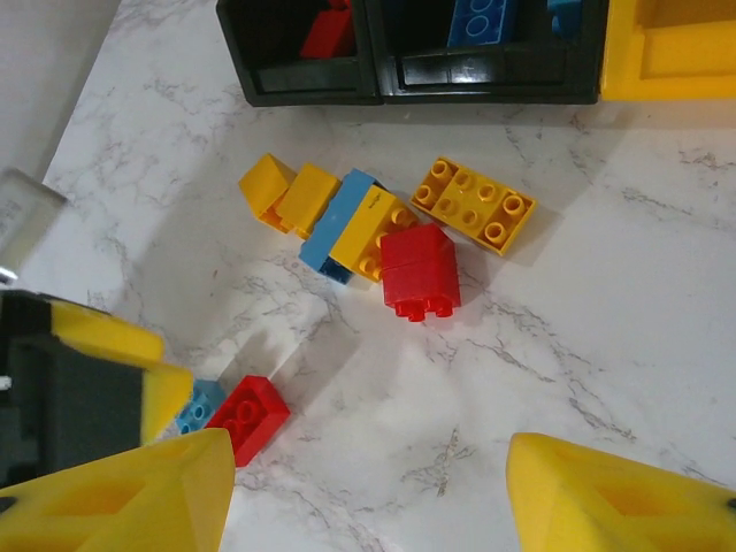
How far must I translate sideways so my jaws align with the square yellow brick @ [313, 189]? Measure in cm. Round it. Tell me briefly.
4 cm to the left or so.
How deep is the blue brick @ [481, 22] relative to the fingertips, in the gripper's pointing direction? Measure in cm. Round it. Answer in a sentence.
That'd be 23 cm.
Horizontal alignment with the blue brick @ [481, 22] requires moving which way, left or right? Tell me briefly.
Should be right.
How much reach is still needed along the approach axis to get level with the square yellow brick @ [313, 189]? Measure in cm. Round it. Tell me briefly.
Roughly 21 cm.
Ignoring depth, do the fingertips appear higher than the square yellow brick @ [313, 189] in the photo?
No.
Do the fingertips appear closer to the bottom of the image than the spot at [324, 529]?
No.
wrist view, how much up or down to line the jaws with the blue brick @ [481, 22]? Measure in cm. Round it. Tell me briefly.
Estimate: 10 cm up.
